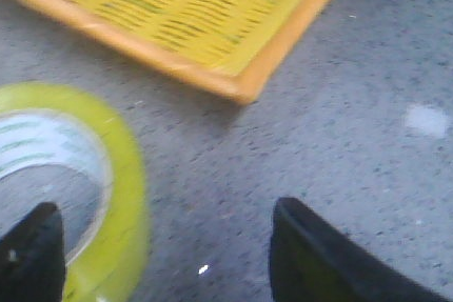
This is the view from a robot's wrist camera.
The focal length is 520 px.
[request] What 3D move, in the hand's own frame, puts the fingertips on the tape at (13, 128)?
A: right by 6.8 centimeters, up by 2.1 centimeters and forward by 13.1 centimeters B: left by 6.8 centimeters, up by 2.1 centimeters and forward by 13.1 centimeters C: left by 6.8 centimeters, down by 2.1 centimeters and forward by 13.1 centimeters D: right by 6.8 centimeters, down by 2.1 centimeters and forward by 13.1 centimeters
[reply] C: left by 6.8 centimeters, down by 2.1 centimeters and forward by 13.1 centimeters
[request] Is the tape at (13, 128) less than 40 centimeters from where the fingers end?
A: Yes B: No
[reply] A: Yes
